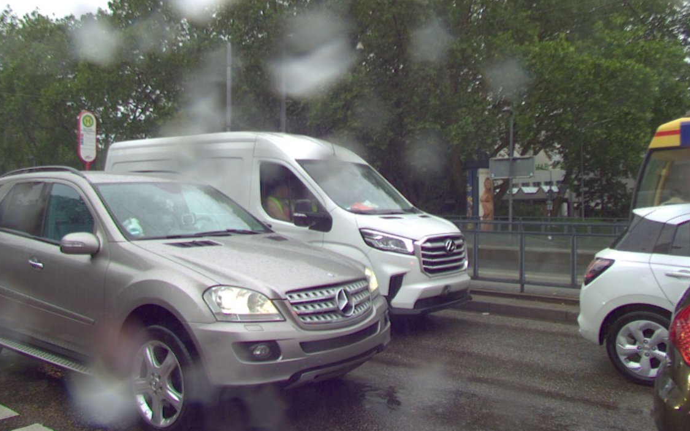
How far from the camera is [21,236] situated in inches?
189

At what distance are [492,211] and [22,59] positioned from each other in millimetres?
41071

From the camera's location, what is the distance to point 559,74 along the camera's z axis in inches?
1173

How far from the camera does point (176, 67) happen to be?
4605 centimetres

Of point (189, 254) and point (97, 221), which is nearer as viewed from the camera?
point (189, 254)

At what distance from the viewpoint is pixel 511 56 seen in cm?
3271

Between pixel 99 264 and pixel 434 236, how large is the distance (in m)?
3.78

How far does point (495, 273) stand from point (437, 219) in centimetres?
408

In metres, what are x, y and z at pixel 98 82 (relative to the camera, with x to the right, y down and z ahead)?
(-17.76, -9.28, 42.35)

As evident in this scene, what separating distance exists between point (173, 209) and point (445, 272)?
10.8 feet

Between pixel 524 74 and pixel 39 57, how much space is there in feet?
130

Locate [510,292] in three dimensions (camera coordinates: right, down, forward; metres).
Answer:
(2.36, 1.06, 9.07)

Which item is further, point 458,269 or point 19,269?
point 458,269

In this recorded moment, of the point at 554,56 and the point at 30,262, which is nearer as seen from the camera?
the point at 30,262

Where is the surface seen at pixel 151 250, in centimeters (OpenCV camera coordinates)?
(-127, 22, 392)

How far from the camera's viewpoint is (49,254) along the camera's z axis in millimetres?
4402

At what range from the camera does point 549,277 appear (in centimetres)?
1052

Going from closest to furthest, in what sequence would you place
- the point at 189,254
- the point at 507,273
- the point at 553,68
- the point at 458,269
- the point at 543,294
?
the point at 189,254, the point at 458,269, the point at 543,294, the point at 507,273, the point at 553,68

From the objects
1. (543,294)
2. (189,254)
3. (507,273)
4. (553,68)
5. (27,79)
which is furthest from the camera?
(27,79)

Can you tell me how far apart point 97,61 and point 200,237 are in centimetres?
4302

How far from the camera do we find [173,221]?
5.03 m

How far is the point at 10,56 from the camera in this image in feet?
190

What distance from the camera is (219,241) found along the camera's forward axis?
4.33 m
